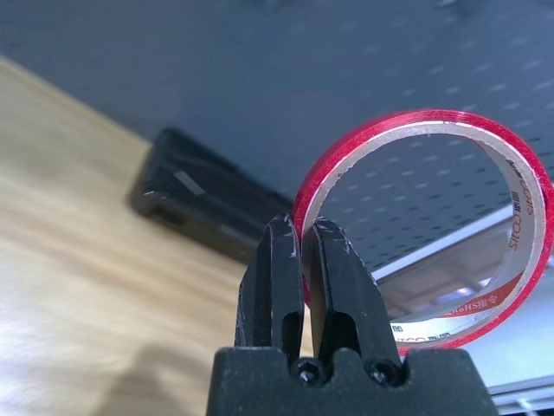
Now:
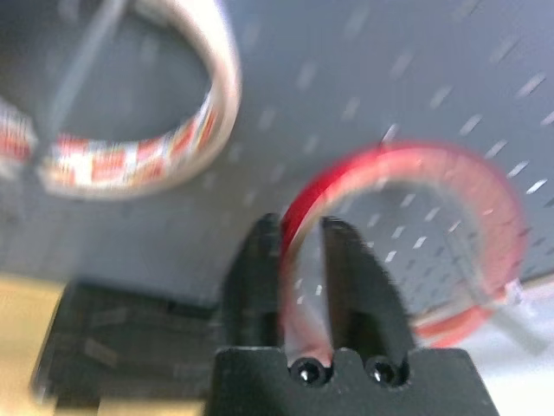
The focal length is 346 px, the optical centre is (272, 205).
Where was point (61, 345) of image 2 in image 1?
[156, 164]
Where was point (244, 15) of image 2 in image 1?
out of view
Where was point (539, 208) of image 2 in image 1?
out of view
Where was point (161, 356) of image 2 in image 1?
[232, 205]
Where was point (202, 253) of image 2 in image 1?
[283, 106]
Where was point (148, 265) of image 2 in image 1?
[233, 118]
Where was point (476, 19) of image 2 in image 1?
out of view
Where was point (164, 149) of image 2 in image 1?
out of view
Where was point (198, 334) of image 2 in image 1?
[260, 202]
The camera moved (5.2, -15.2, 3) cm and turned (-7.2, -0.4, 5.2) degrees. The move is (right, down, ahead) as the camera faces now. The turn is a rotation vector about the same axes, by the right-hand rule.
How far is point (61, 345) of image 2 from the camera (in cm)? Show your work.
Match in image 1: (156, 164)
Lens distortion: small
With the camera's turn undone = (156, 164) rotated by (7.2, 0.4, -5.2) degrees = (151, 130)
Parallax in y = 130 - 345 = -215 px
Pixels from centre = 130 - 205 = -75 px
Depth = (focal length · move down - pixels from centre · move ahead) / parallax = (346 · (-15.2) - (-75) · 3) / (-215) = (-5259.2 - (-225)) / (-215) = -5034.2 / (-215) = 23.4 cm
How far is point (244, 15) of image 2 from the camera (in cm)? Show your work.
Match in image 1: out of view, so can't triangulate
Depth by eye ≈ 11.9 cm
